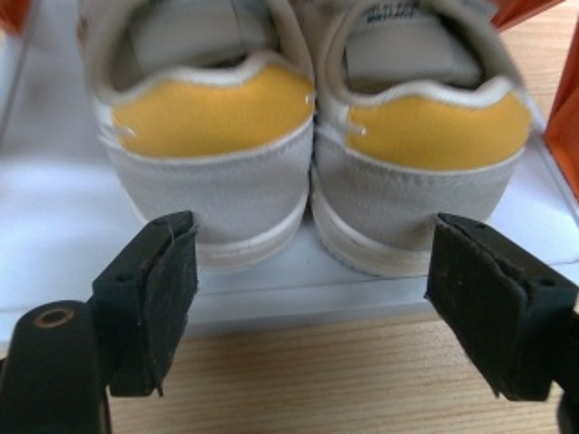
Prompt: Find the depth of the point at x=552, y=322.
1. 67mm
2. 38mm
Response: 1.

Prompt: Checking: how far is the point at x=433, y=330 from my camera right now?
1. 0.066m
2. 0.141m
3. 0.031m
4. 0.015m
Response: 2.

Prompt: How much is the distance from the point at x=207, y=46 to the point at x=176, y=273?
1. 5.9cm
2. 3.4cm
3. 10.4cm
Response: 1.

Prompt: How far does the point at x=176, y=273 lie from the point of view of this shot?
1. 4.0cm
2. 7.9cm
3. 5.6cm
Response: 2.

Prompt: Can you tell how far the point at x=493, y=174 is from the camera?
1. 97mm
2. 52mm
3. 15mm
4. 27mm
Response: 1.

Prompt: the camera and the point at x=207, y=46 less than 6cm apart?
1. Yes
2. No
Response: 2.

